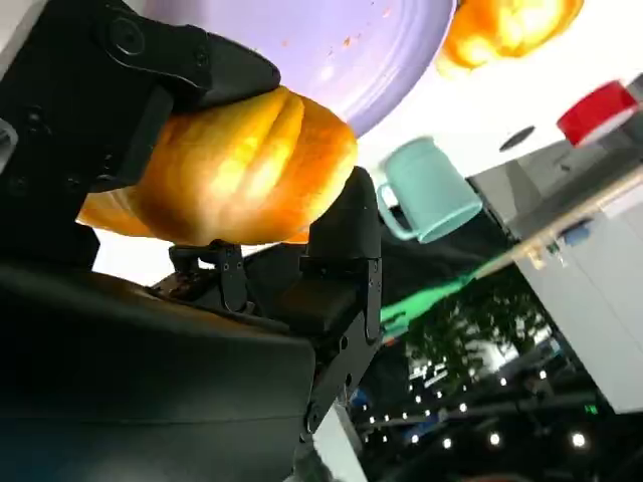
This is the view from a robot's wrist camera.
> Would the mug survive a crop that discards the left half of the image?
yes
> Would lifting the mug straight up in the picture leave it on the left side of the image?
no
